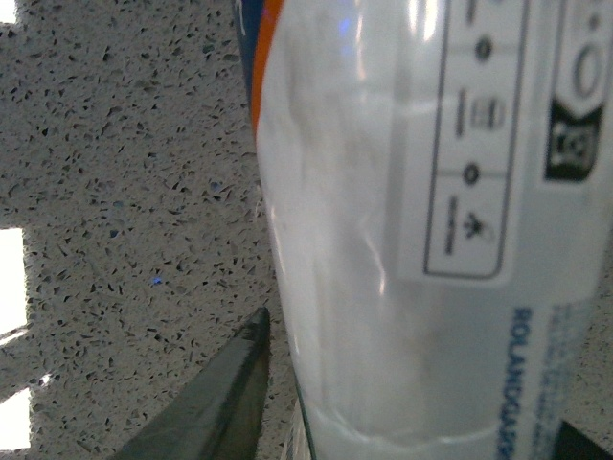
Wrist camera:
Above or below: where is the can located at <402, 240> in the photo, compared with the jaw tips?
above
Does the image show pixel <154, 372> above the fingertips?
no
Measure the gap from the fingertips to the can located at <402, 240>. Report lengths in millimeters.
~51 millimeters
